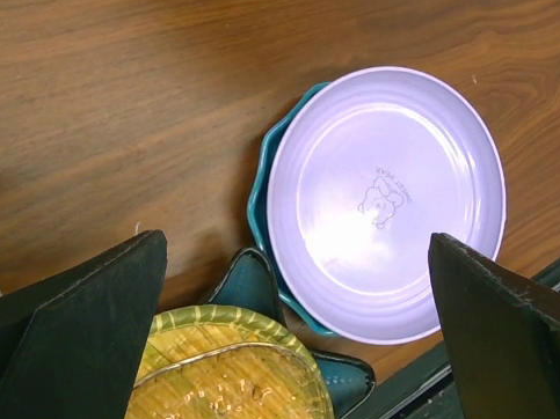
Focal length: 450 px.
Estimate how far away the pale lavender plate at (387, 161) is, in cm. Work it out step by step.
Physical size ~ 19.5 cm
Edge pixels: (302, 304), (465, 99)
Size in the image = sqrt((465 - 302)**2 + (304 - 99)**2) = 262 px
Depth = focal length * physical size / size in the image = 450 * 19.5 / 262 = 33.5 cm
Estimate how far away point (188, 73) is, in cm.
30.1
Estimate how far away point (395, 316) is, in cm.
33.6
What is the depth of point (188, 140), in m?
0.299
